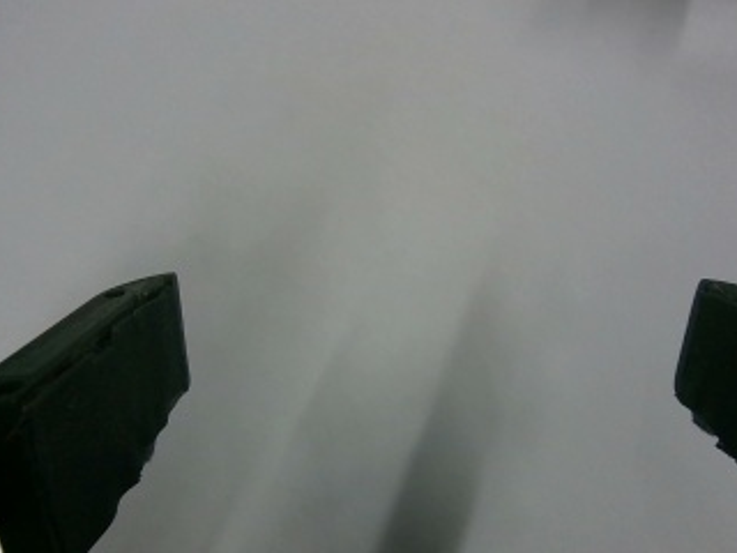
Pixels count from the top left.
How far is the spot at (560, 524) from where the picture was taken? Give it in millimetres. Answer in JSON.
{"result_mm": 139}

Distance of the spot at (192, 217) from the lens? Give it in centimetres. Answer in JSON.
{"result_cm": 16.5}

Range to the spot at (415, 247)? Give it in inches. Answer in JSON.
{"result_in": 6.7}

